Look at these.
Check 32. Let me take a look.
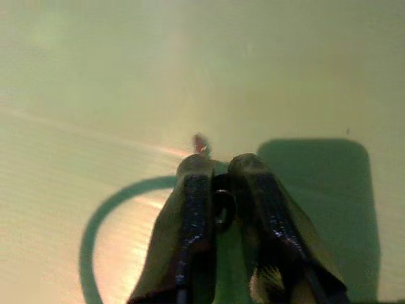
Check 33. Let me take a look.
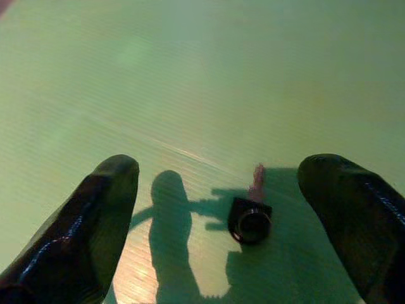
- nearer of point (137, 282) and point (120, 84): point (137, 282)
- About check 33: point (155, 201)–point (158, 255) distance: 2.4 centimeters
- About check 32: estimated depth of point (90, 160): 12.5 centimeters
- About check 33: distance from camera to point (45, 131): 14.0 centimeters
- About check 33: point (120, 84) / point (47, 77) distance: 4.6 centimeters
